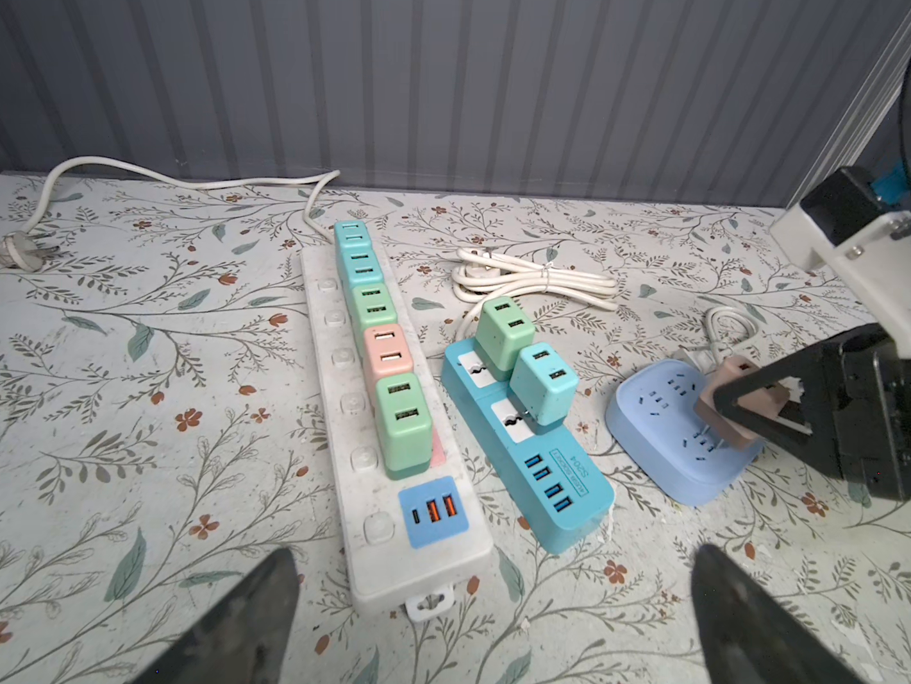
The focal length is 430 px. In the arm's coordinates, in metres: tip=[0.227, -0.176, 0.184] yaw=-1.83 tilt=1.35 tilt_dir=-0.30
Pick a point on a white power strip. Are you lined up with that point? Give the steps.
White power strip: pixel (397, 573)
Where the gripper would land if lowered vertically: below the picture
Error right in the picture ≈ -0.027 m
Error up in the picture ≈ 0.057 m
Picture right, in the arm's axes = (cos(yaw), sin(yaw)) = (cos(-1.83), sin(-1.83)) = (-0.256, -0.967)
Picture up, in the arm's axes = (-sin(yaw), cos(yaw)) = (0.967, -0.256)
Move = error right × picture right + error up × picture up = -0.027 × (-0.256, -0.967) + 0.057 × (0.967, -0.256) = (0.062, 0.012) m
New position = tip + move = (0.227, -0.176) + (0.062, 0.012) = (0.289, -0.164) m
Distance to move = √(0.062² + 0.012²) = 0.063 m
Lined up (within 0.02 m)? 0.063 ≥ 0.02, so no
